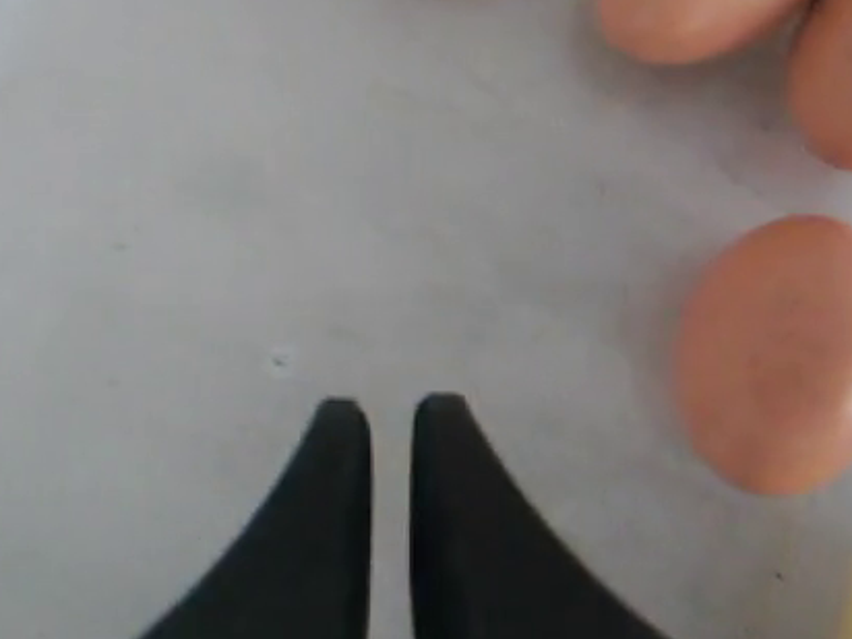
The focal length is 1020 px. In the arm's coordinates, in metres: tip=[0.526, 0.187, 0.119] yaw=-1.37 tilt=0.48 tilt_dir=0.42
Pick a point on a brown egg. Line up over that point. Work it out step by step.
Brown egg: at (793, 340)
Going straight down, the gripper lands at: (439, 394)
Gap right in the image: about 0.068 m
Gap up in the image: about 0.015 m
Image right, in the arm's axes = (cos(yaw), sin(yaw)) = (cos(-1.37), sin(-1.37)) = (0.199, -0.980)
Image up, in the arm's axes = (-sin(yaw), cos(yaw)) = (0.980, 0.199)
Move = gap right * image right + gap up * image up = 0.068 * (0.199, -0.980) + 0.015 * (0.980, 0.199) = (0.028, -0.064) m
New position = tip + move = (0.526, 0.187) + (0.028, -0.064) = (0.554, 0.123) m
Distance to move = sqrt(0.028^2 + (-0.064)^2) = 0.070 m
Lined up already (within 0.02 m)? 0.070 >= 0.02, so no
